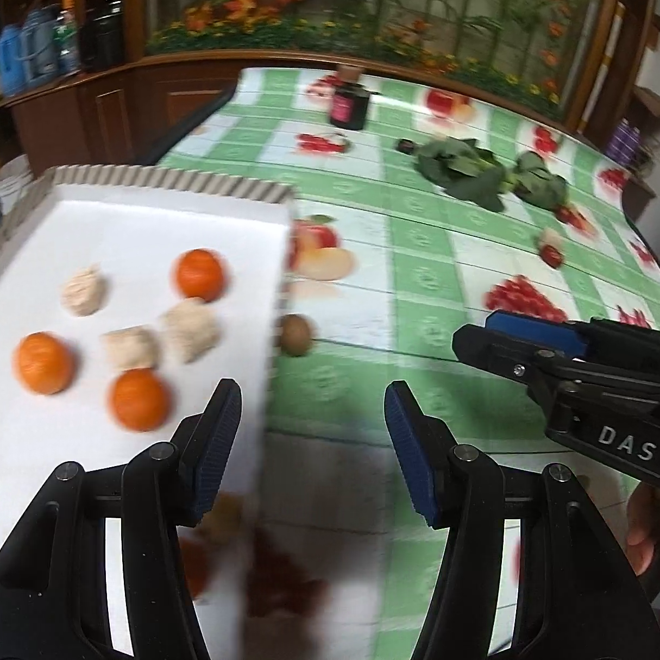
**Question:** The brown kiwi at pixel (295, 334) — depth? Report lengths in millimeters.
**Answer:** 182 millimeters

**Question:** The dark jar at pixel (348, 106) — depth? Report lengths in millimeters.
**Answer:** 391 millimeters

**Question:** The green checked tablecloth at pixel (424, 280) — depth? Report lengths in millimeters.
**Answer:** 243 millimeters

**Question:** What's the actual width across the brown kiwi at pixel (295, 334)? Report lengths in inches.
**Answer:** 0.8 inches

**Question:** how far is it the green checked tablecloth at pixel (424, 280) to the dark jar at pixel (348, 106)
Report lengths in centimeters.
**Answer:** 29.4 centimeters

